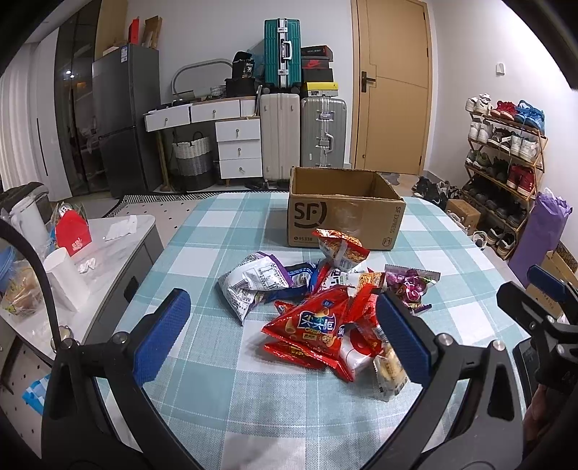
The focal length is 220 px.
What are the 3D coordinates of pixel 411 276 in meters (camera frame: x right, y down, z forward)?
(0.224, 0.084, 0.336)

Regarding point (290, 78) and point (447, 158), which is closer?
point (290, 78)

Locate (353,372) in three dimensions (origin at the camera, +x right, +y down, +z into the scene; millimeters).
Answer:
(94, 192, 243)

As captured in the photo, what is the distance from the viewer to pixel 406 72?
2025mm

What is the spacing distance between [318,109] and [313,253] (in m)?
1.788

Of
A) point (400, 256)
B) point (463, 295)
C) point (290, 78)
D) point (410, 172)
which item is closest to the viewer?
point (463, 295)

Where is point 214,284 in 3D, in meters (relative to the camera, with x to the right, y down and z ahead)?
(-0.134, 0.110, 0.415)

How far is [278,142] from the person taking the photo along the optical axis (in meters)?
2.013

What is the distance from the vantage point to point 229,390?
0.238m

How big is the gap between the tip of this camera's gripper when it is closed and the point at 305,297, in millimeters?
254

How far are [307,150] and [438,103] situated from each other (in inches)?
89.18

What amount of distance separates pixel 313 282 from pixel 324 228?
0.151 m

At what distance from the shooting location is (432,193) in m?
2.103

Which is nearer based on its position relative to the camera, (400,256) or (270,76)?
(400,256)

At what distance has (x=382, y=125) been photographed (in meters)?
2.452

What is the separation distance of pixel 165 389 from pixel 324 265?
0.350 meters

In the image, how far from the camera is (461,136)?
76.27 inches

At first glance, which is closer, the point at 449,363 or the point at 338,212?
the point at 449,363

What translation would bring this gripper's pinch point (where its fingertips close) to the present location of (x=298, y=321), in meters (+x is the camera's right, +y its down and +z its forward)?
(0.020, 0.079, 0.127)

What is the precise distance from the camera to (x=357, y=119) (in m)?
2.433

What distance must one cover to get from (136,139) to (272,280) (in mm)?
2497

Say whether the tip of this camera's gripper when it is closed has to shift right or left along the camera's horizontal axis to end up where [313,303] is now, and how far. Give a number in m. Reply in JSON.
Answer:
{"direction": "right", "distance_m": 0.038}

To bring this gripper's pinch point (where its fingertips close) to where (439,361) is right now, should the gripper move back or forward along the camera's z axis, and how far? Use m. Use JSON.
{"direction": "back", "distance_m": 0.078}

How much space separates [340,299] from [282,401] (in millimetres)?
160

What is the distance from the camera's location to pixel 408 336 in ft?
0.237

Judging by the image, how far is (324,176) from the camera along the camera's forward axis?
603 millimetres

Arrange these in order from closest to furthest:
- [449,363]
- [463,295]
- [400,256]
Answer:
[449,363]
[463,295]
[400,256]
